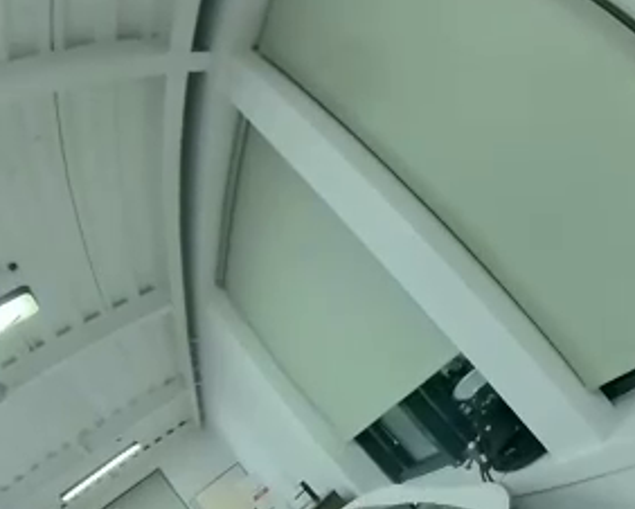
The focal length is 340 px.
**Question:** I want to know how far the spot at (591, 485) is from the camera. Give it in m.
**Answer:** 0.60m

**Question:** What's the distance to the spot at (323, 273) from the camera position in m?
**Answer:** 1.59m

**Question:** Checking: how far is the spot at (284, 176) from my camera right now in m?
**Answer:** 1.61m

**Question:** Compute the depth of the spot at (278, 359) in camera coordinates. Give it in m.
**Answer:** 2.26m

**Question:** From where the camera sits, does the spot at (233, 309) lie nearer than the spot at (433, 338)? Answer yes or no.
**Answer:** no

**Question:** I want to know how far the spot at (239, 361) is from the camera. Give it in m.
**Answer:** 2.47m

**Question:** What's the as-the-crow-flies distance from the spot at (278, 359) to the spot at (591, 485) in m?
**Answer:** 1.96m

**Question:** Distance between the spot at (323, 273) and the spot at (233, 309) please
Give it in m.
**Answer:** 1.17m

